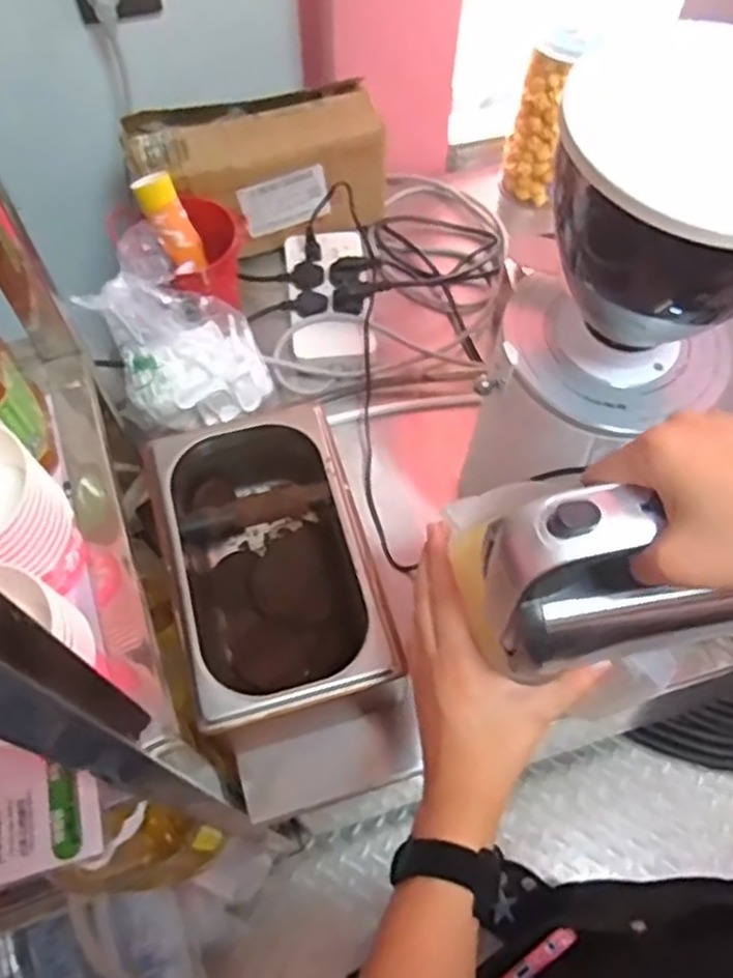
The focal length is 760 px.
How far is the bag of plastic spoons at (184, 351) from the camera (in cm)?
73.2
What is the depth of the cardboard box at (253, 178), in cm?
86.5
